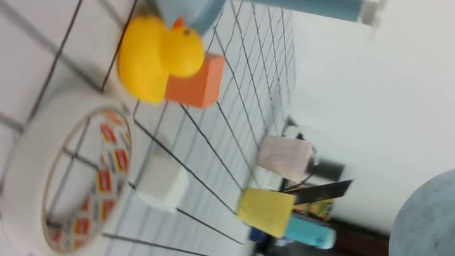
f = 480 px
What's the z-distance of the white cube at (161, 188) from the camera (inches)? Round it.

approx. 14 inches

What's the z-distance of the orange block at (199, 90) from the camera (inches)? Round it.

approx. 14 inches

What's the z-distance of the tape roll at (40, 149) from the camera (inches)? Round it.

approx. 9 inches

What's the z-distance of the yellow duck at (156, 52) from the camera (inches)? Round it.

approx. 11 inches

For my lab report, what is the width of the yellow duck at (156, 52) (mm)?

approx. 48 millimeters

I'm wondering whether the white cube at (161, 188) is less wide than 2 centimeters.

no

